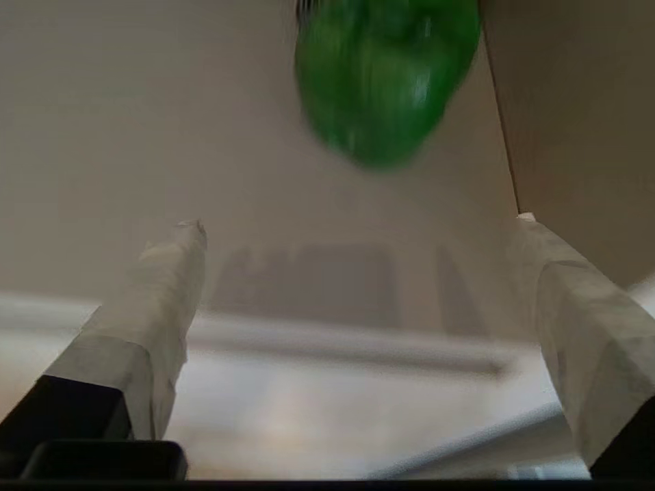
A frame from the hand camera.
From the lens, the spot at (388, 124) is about 19.3 centimetres away.
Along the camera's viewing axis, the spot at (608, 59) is 17.9 centimetres out.
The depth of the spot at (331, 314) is 18.8 centimetres.
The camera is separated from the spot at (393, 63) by 17.8 centimetres.
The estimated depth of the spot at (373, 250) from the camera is 20.7 centimetres.
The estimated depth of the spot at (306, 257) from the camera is 19.1 centimetres.
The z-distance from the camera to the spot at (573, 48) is 20.0 centimetres.
